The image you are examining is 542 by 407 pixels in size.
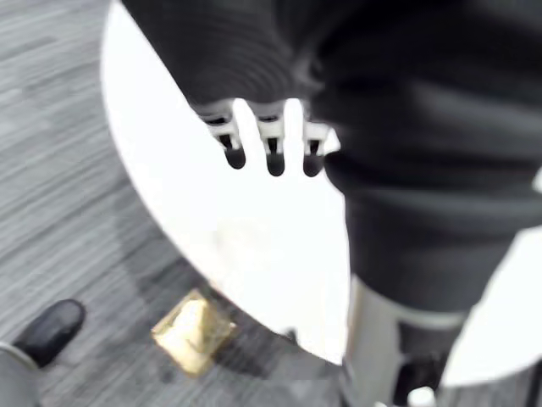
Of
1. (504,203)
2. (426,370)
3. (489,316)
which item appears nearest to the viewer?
(504,203)

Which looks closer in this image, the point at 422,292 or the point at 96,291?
the point at 422,292

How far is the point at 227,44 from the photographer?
66mm

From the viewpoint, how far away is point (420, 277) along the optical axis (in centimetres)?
7.5

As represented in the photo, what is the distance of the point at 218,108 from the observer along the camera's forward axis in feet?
0.32

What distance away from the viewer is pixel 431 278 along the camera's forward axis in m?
0.07

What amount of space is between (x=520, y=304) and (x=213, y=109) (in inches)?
10.19

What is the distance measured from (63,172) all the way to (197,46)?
807 mm

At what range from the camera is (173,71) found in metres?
0.08

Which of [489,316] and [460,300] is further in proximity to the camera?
[489,316]

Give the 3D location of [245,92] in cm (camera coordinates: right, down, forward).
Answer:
(-1.1, -3.8, 8.3)

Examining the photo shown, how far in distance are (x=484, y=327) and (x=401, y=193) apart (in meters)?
0.20

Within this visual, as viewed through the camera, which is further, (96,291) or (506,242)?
(96,291)

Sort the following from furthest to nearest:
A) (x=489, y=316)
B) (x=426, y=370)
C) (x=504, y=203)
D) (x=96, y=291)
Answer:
(x=96, y=291) > (x=489, y=316) > (x=426, y=370) > (x=504, y=203)

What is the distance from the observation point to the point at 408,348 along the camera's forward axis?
0.279 feet

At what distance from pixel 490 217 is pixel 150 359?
68.9 centimetres

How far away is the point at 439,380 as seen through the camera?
9.0cm

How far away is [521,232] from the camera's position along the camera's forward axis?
6.4cm

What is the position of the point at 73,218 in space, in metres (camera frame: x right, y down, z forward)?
(-0.506, 0.018, 0.633)

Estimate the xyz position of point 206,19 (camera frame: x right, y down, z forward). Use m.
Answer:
(-0.017, -0.045, 0.061)

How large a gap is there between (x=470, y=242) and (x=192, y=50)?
89 mm

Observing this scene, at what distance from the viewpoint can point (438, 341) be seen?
8.3 cm

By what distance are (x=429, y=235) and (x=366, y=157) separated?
0.03 meters
